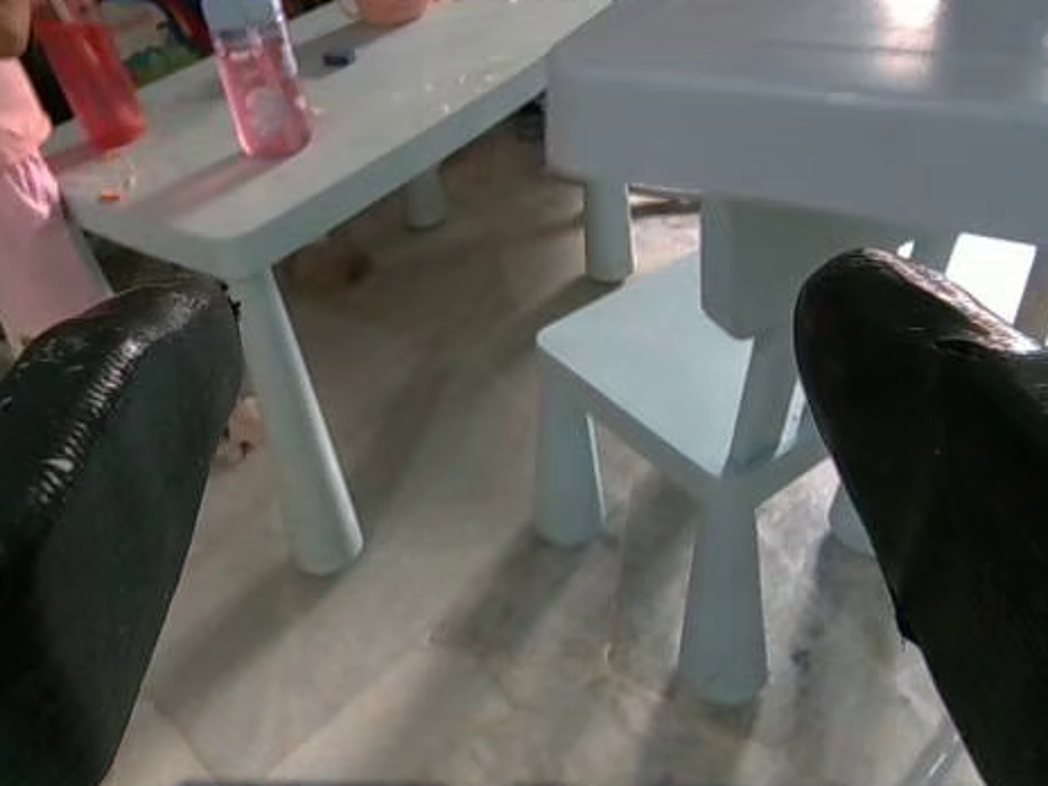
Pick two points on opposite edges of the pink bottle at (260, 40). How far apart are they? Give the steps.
Real size ~ 7.6 cm
Opposite edges: (218, 56), (288, 31)
Size in the image = sqrt((288 - 218)**2 + (56 - 31)**2) = 74 px
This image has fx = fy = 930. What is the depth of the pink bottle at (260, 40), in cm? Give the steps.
Depth = focal length * real size / size in the image = 930 * 7.6 / 74 = 95.5 cm
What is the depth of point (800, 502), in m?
1.072
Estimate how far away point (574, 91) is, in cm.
32.4
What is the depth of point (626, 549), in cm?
105.4
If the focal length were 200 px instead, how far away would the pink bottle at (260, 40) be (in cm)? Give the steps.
Depth = focal length * real size / size in the image = 200 * 7.6 / 74 = 20.5 cm
